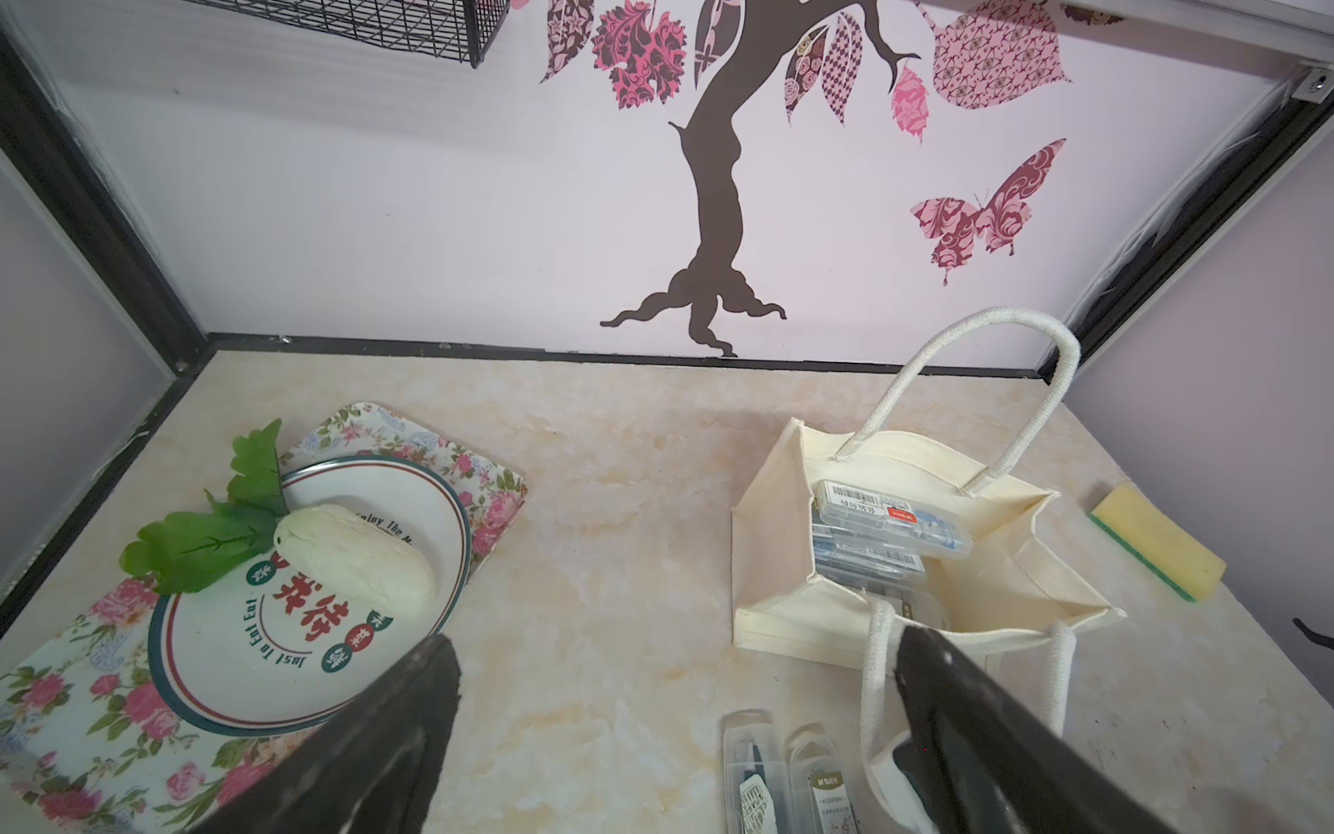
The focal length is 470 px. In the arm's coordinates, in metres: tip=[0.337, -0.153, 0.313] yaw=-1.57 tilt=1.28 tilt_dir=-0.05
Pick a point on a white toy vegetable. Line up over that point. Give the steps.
White toy vegetable: at (363, 563)
Where the gripper would land: below the picture
Offset right in the picture ≈ -0.182 m
Offset up in the picture ≈ 0.130 m
Picture right, in the arm's axes = (cos(yaw), sin(yaw)) = (cos(-1.57), sin(-1.57)) = (0.001, -1.000)
Picture up, in the arm's axes = (-sin(yaw), cos(yaw)) = (1.000, 0.001)
Move = offset right * picture right + offset up * picture up = -0.182 * (0.001, -1.000) + 0.130 * (1.000, 0.001) = (0.130, 0.182) m
Goal = tip + move = (0.337, -0.153) + (0.130, 0.182) = (0.467, 0.029) m
Length of the move = sqrt(0.130^2 + 0.182^2) = 0.224 m
Lined up already (within 0.02 m)? 0.224 >= 0.02, so no
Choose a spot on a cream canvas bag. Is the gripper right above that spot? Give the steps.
Cream canvas bag: at (1016, 600)
Where the gripper would land: below the picture
Offset right in the picture ≈ 0.301 m
Offset up in the picture ≈ 0.126 m
Picture right, in the arm's axes = (cos(yaw), sin(yaw)) = (cos(-1.57), sin(-1.57)) = (0.001, -1.000)
Picture up, in the arm's axes = (-sin(yaw), cos(yaw)) = (1.000, 0.001)
Move = offset right * picture right + offset up * picture up = 0.301 * (0.001, -1.000) + 0.126 * (1.000, 0.001) = (0.126, -0.301) m
Goal = tip + move = (0.337, -0.153) + (0.126, -0.301) = (0.463, -0.454) m
Length of the move = sqrt(0.126^2 + (-0.301)^2) = 0.326 m
Lined up (within 0.02 m)? 0.326 >= 0.02, so no
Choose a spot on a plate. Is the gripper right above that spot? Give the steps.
Plate: at (266, 650)
Where the gripper would land: below the picture
Offset right in the picture ≈ -0.239 m
Offset up in the picture ≈ 0.087 m
Picture right, in the arm's axes = (cos(yaw), sin(yaw)) = (cos(-1.57), sin(-1.57)) = (0.001, -1.000)
Picture up, in the arm's axes = (-sin(yaw), cos(yaw)) = (1.000, 0.001)
Move = offset right * picture right + offset up * picture up = -0.239 * (0.001, -1.000) + 0.087 * (1.000, 0.001) = (0.087, 0.239) m
Goal = tip + move = (0.337, -0.153) + (0.087, 0.239) = (0.424, 0.086) m
Length of the move = sqrt(0.087^2 + 0.239^2) = 0.254 m
Lined up (within 0.02 m)? 0.254 >= 0.02, so no
